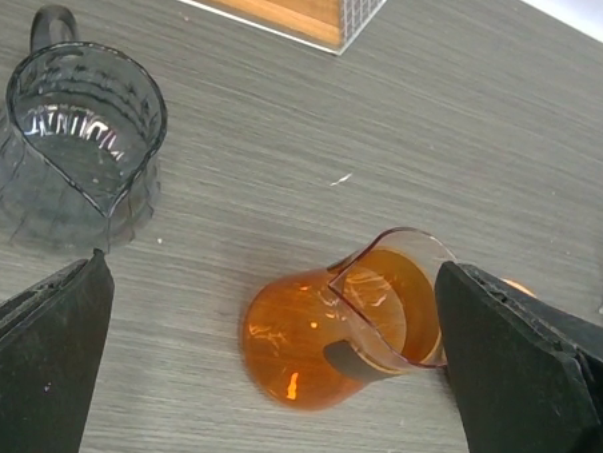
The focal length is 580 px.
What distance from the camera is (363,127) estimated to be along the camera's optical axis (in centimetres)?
49.6

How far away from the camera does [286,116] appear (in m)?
0.459

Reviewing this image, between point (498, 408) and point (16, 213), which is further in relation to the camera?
point (16, 213)

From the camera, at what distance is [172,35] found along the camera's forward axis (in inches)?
17.11

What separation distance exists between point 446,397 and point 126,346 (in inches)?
9.45

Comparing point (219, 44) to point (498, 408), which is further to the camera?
point (219, 44)

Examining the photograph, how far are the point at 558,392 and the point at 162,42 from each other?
15.90 inches

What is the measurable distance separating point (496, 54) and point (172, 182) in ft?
1.374

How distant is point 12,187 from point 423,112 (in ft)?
1.222

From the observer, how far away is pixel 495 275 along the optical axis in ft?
1.672

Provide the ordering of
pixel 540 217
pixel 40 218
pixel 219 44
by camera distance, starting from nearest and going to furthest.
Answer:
pixel 40 218
pixel 219 44
pixel 540 217

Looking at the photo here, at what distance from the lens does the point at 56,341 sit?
0.112m

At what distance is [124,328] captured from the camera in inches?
13.55

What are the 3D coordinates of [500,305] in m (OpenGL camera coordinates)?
(0.038, -0.015, -0.110)

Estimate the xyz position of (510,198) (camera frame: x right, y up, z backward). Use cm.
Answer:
(20.0, 2.7, -55.6)

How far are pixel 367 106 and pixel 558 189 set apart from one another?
235mm

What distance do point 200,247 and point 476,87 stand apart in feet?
1.179

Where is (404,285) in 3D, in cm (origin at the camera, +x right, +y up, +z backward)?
(5.8, -3.3, -32.5)

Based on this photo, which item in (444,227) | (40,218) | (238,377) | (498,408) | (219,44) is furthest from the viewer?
(444,227)

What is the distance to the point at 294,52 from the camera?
0.489m

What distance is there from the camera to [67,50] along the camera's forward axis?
0.954ft

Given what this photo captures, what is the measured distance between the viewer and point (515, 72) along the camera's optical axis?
0.636 metres

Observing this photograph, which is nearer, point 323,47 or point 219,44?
point 219,44
